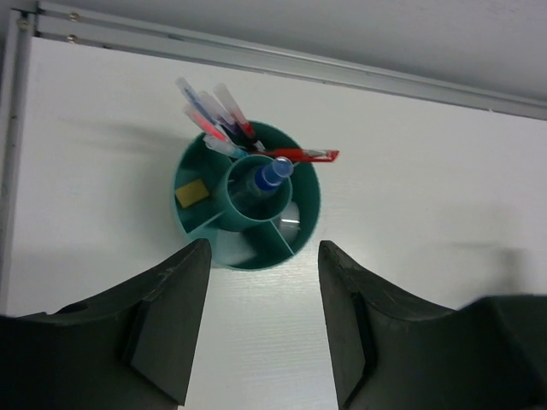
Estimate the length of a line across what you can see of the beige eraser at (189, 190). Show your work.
True size ≈ 2.3 cm
Edge pixels: (186, 183), (196, 202)
Size in pixels = √((196 - 186)² + (202 - 183)²) = 21 px
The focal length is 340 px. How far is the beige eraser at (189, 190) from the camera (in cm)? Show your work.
Distance from the camera = focal length × true size / size in pixels = 340 × 2.3 / 21 = 37.2 cm
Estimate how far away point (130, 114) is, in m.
0.387
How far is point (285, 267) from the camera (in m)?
0.418
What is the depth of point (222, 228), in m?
0.367
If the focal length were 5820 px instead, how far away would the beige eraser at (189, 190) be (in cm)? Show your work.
Distance from the camera = focal length × true size / size in pixels = 5820 × 2.3 / 21 = 637.4 cm
